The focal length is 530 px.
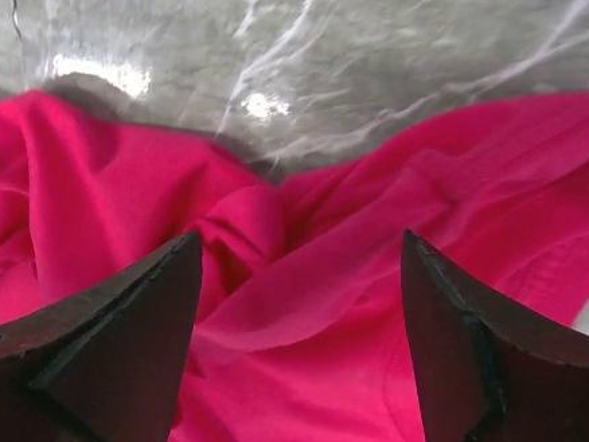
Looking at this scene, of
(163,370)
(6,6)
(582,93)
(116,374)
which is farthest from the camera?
(6,6)

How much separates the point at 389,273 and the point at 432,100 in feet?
0.225

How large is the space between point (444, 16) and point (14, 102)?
0.159m

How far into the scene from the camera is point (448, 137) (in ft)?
0.592

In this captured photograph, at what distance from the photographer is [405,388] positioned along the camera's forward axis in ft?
0.802

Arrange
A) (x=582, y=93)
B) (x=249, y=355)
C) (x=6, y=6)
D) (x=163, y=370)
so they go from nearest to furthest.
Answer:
(x=163, y=370), (x=582, y=93), (x=6, y=6), (x=249, y=355)

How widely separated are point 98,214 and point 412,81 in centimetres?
13.0

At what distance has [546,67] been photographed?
0.556ft

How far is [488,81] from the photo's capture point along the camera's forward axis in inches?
6.91

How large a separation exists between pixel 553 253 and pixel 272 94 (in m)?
0.122

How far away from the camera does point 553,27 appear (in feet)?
0.535

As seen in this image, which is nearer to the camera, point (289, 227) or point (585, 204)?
point (585, 204)

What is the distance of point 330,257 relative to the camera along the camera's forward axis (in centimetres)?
19.7

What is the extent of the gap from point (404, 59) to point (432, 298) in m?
0.103

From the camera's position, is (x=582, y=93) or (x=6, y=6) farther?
(x=6, y=6)

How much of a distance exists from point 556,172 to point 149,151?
14.8 centimetres

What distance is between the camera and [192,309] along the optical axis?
141 mm

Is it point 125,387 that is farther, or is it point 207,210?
point 207,210

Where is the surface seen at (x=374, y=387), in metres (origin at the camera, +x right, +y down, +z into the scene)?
(0.037, 0.076, 0.246)

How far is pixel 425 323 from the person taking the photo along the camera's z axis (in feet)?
0.363

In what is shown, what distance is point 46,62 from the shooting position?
0.679 ft

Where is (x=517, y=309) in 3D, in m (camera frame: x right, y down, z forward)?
(0.038, 0.015, 0.090)

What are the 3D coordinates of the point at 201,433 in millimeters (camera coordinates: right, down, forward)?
(-47, 108, 280)
